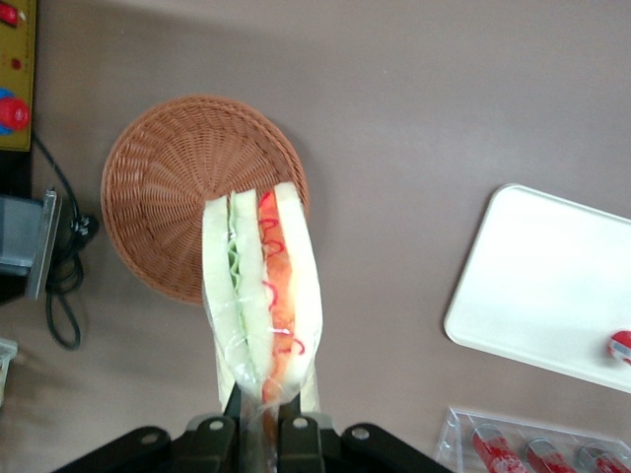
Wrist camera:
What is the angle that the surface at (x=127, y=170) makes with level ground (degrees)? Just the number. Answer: 55
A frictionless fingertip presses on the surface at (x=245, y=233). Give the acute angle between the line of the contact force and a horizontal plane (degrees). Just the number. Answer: 42
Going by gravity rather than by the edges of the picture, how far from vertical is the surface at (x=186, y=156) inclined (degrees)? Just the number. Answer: 90
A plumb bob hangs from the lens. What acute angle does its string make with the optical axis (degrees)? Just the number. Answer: 9
